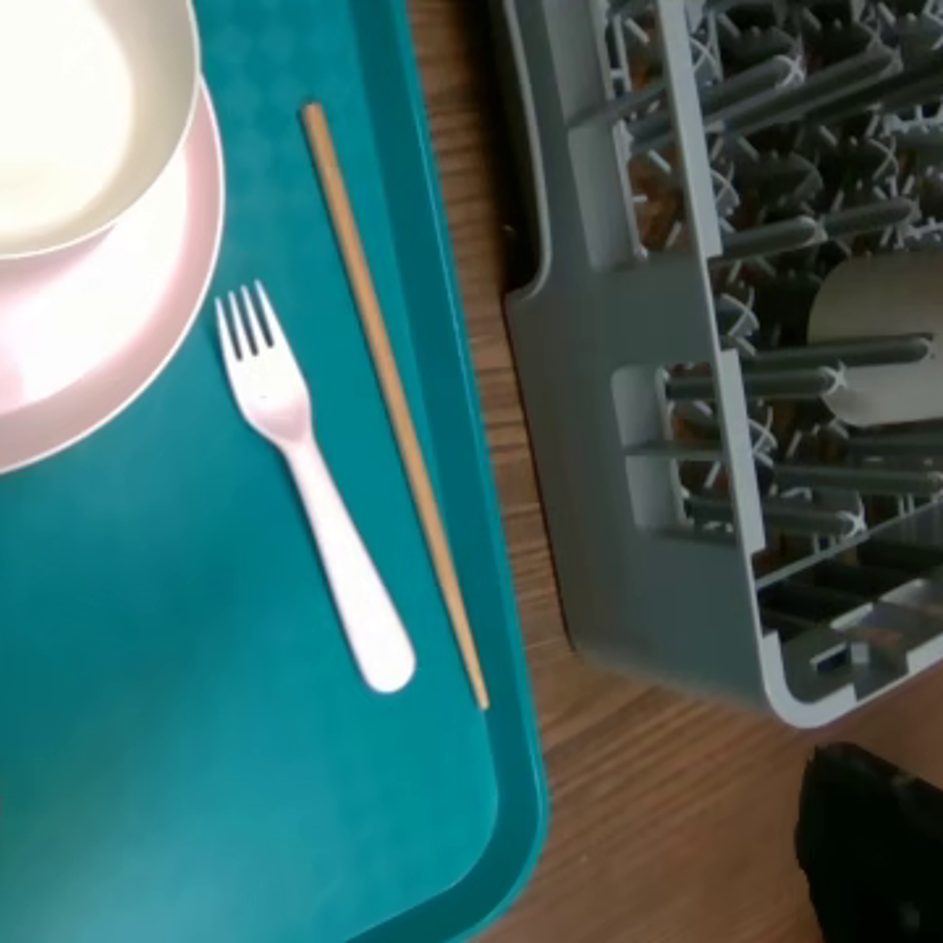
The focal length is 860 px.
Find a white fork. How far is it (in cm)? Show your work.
Location: (271, 391)
Opposite edges: (231, 294), (392, 690)
Apparent size = sqrt((392 - 231)**2 + (690 - 294)**2) = 427 px
Physical size ~ 15.7 cm
Depth = focal length * physical size / apparent size = 860 * 15.7 / 427 = 31.6 cm
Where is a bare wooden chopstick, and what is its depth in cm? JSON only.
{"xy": [318, 127], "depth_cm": 30.1}
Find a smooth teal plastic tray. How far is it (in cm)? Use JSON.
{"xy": [72, 606], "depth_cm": 28.1}
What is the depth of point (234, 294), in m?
0.296
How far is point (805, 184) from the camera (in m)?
0.373
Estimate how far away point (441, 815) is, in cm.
34.6
